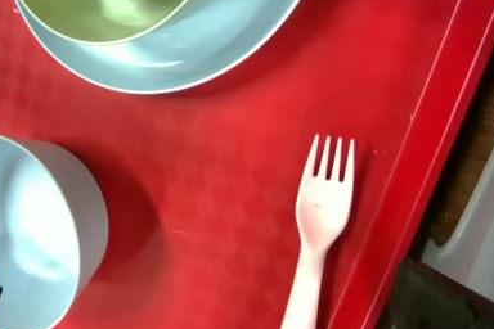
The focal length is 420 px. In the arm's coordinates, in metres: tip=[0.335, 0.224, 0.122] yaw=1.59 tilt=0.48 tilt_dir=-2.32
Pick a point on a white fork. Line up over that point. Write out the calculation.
White fork: pixel (324, 195)
Going straight down, the gripper lands at: (280, 168)
Offset right in the image: about 0.023 m
Offset up in the image: about -0.010 m
Image right, in the arm's axes = (cos(yaw), sin(yaw)) = (cos(1.59), sin(1.59)) = (-0.019, 1.000)
Image up, in the arm's axes = (-sin(yaw), cos(yaw)) = (-1.000, -0.019)
Move = offset right * image right + offset up * image up = 0.023 * (-0.019, 1.000) + (-0.010) * (-1.000, -0.019) = (0.010, 0.023) m
Goal = tip + move = (0.335, 0.224) + (0.010, 0.023) = (0.345, 0.247) m
Distance to move = sqrt(0.010^2 + 0.023^2) = 0.025 m
Already lined up (within 0.02 m)? 0.025 >= 0.02, so no
